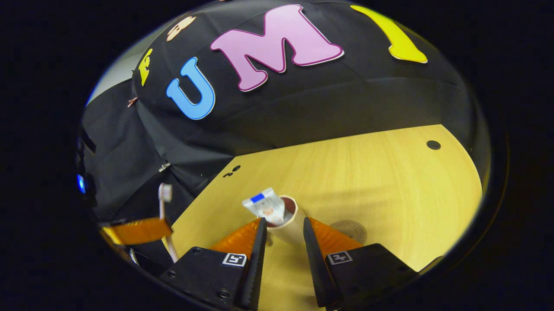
depth reading for the cup at <289, 229> ... 7.6 inches
distance camera to the toothpaste at <264, 205> ... 7.2 inches
depth order the spot at <214, 181> vs the coaster at <349, 230> - farther ... the spot at <214, 181>
